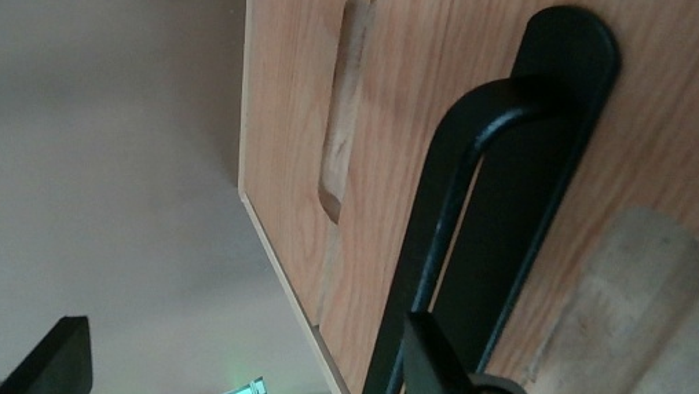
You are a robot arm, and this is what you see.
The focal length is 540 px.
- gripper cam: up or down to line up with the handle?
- The gripper should go up.
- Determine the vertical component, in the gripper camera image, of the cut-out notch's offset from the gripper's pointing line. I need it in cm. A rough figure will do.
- Moving 4 cm up aligns it.
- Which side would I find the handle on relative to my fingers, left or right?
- From what I can see, right.
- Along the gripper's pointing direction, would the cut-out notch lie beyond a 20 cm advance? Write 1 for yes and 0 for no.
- 0
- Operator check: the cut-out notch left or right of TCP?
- Going by the photo, right.
